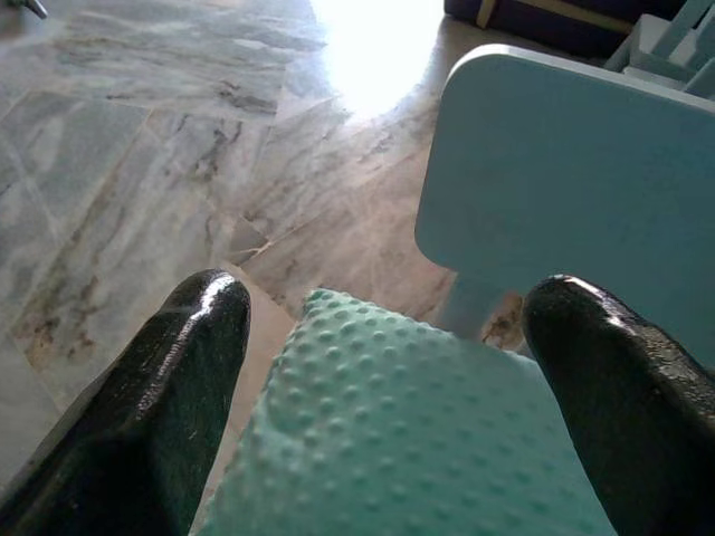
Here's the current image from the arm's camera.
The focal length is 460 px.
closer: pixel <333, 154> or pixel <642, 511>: pixel <642, 511>
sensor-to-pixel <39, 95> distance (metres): 1.151
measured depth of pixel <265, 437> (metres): 0.338
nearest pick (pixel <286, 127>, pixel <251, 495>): pixel <251, 495>
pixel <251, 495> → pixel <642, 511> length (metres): 0.300
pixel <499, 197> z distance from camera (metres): 0.367
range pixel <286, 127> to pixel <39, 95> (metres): 0.622
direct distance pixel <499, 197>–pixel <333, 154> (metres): 0.875
